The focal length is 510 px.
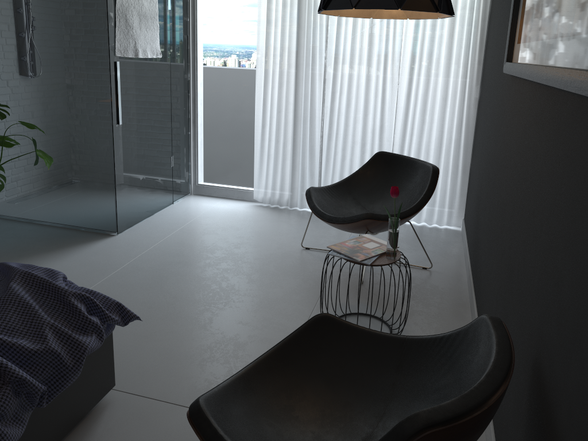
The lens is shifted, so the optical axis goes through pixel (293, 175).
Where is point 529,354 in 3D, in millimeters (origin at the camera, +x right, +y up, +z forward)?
(658, -500, 1419)

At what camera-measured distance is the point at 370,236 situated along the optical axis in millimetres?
2712

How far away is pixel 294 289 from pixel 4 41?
2757mm

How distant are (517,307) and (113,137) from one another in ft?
9.52

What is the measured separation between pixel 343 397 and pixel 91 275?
203cm

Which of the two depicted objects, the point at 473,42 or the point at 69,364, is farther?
the point at 473,42

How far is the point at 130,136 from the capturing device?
12.5 feet

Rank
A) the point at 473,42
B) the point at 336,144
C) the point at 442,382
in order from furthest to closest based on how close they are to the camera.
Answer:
the point at 336,144 > the point at 473,42 > the point at 442,382

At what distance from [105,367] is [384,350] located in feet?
3.60

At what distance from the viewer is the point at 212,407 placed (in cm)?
141

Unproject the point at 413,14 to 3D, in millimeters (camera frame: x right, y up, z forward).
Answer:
(583, 782, 2468)

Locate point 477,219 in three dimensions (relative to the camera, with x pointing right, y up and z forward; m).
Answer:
(1.14, -0.27, 3.15)

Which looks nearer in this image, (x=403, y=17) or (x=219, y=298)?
(x=403, y=17)

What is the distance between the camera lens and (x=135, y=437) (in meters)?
1.86

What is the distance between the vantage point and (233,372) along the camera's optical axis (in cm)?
225

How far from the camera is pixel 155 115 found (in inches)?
163

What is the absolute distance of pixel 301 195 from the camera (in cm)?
452

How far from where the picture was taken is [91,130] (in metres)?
3.65

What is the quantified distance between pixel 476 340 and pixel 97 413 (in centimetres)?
146

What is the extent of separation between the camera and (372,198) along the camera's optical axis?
369 centimetres

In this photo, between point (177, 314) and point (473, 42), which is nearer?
point (177, 314)

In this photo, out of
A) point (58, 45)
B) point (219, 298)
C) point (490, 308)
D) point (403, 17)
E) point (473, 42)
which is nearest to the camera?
point (490, 308)

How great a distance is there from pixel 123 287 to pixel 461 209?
2.70 m
